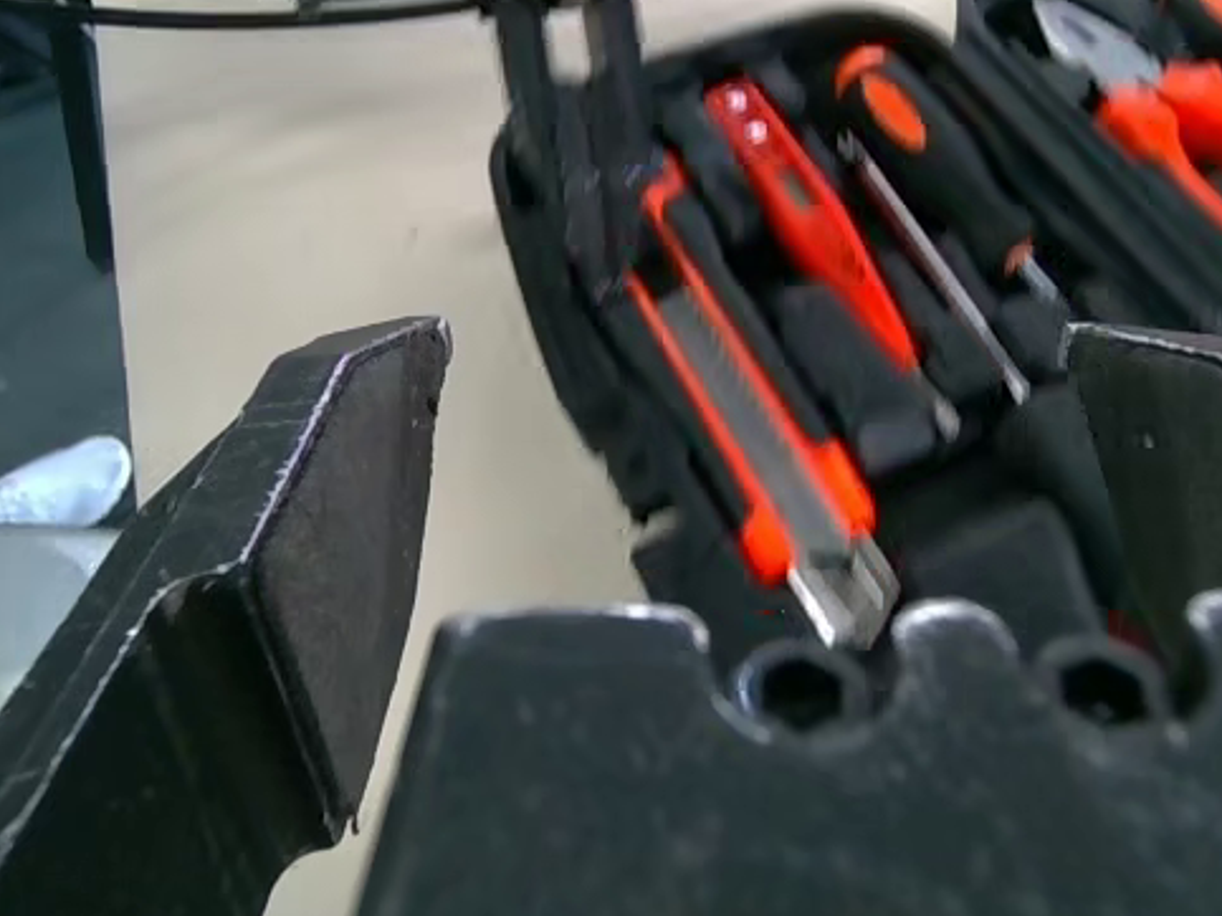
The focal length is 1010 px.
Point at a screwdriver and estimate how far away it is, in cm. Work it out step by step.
Location: (901, 122)
Opposite edges: (921, 204), (980, 156)
Apparent size = sqrt((980 - 921)^2 + (204 - 156)^2) = 76 px
Actual size: about 2.1 cm
Depth = focal length * actual size / apparent size = 1010 * 2.1 / 76 = 27.9 cm
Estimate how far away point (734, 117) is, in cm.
28.5
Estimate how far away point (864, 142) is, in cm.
28.2
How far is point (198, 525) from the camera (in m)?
0.061
